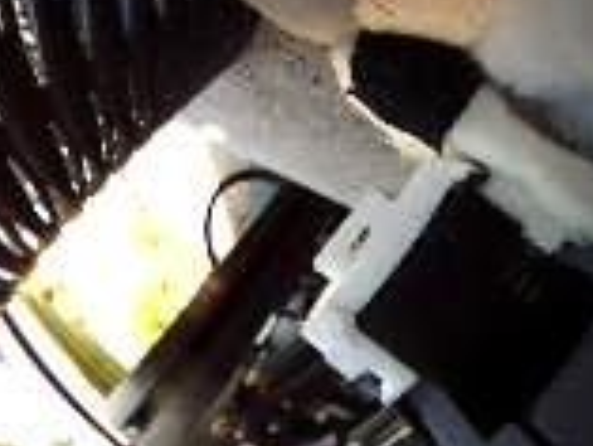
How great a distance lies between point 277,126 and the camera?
0.117 meters

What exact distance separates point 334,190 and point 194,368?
0.126 metres

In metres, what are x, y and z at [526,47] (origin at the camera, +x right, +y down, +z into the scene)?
(0.063, -0.042, 0.054)

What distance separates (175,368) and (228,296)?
0.176ft

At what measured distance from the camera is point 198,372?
0.156m

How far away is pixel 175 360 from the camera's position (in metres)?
0.153

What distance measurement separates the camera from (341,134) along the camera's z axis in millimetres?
106

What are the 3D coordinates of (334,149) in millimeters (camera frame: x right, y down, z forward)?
(16, -29, 113)

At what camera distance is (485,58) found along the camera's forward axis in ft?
0.204

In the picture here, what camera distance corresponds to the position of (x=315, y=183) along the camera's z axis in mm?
136

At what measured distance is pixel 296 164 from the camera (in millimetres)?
131

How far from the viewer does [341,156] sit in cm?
11.5

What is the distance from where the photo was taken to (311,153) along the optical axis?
12.0 cm

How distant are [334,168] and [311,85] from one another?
0.128ft

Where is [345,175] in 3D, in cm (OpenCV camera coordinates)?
(2.1, -2.0, 12.2)

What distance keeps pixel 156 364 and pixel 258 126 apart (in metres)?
0.144
